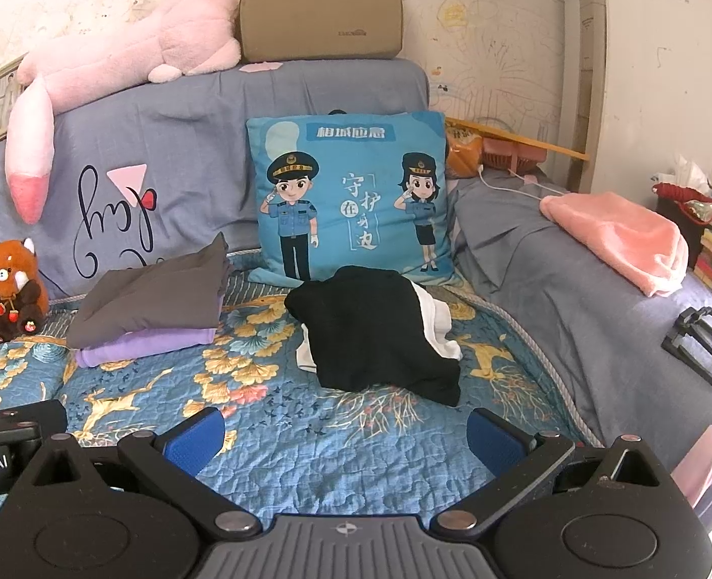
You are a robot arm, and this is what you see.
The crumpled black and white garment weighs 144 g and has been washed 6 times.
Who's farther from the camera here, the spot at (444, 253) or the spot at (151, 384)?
The spot at (444, 253)
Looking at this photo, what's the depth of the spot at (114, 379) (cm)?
50cm
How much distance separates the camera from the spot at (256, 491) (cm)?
36cm
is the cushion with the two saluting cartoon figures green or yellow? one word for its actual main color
Blue
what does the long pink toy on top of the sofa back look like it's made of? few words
Soft plush fabric
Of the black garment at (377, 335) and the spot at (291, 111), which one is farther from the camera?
The spot at (291, 111)
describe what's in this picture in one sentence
A two-jaw gripper faces a sofa with a patterned quilted cover, holding clothes, a cartoon cushion and plush toys.
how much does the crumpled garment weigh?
The crumpled garment weighs 144 g.
